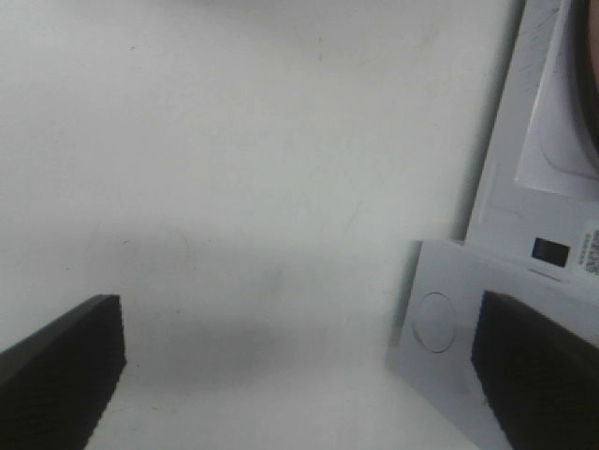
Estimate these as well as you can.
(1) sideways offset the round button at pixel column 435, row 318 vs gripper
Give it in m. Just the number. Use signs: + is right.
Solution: 0.088
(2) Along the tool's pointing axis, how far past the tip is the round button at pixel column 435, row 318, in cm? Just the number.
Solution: 14.6
